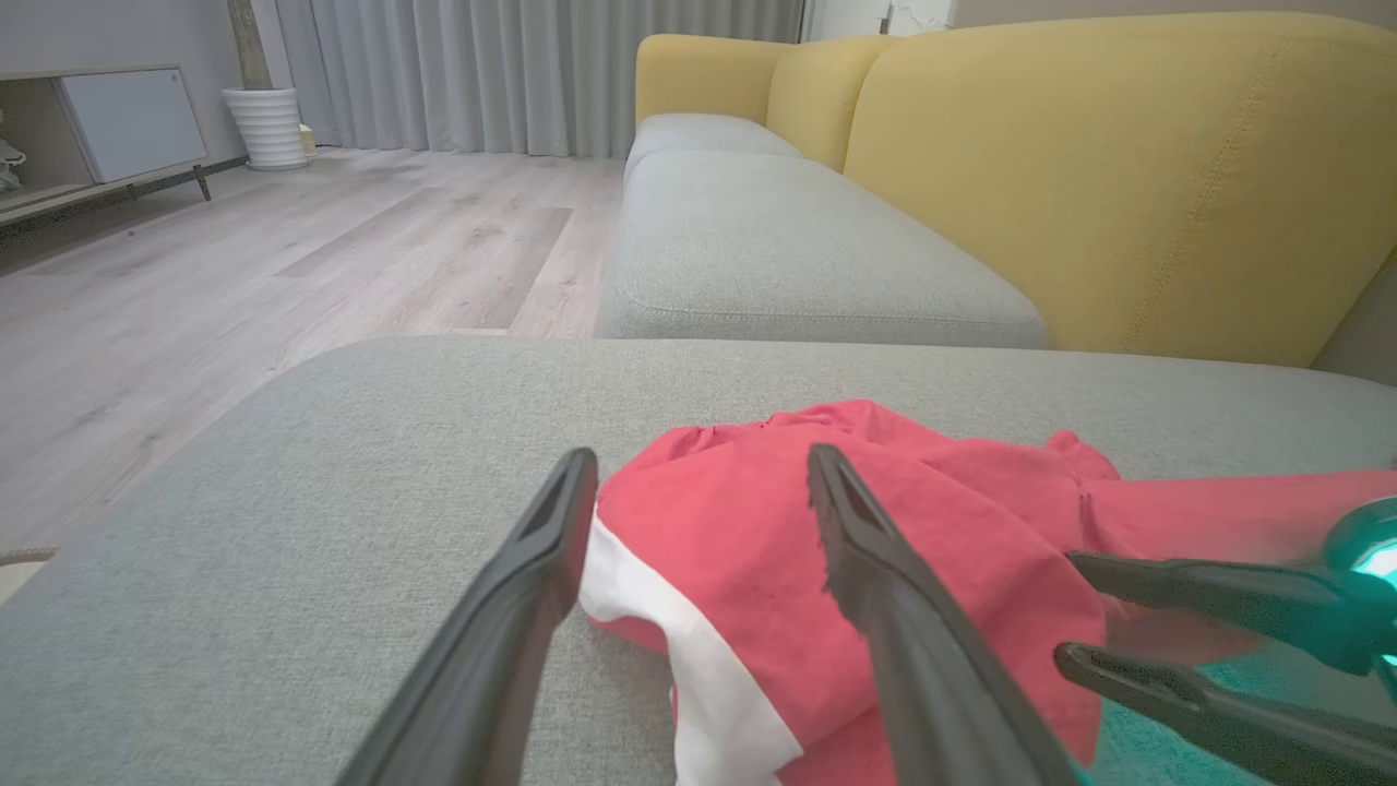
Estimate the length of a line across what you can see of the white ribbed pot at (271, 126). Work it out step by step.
Actual size ≈ 28.0 cm
Endpoints: (240, 132), (299, 122)
Size in the image = √((299 − 240)² + (132 − 122)²) = 60 px
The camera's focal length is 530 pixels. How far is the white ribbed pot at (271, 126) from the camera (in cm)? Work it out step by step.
Depth = focal length × actual size ÷ size in the image = 530 × 28.0 ÷ 60 = 247.3 cm
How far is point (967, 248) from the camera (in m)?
0.89
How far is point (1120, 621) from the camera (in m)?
0.18
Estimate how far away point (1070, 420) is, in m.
0.34
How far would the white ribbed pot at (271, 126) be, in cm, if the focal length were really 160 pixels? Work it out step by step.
Depth = focal length × actual size ÷ size in the image = 160 × 28.0 ÷ 60 = 74.7 cm
